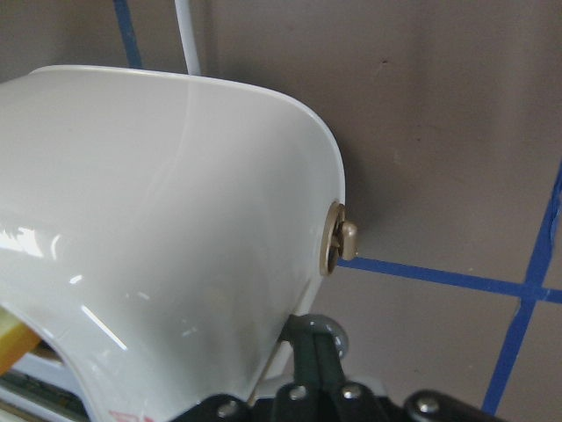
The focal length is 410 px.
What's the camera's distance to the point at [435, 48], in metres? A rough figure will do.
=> 0.19 m
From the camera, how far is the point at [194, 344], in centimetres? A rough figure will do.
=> 12 cm
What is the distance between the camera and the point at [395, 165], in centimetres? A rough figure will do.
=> 23 cm
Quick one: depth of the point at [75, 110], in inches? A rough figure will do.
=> 7 in
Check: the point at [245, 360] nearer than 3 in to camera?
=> No
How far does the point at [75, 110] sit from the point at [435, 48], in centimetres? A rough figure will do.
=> 17 cm
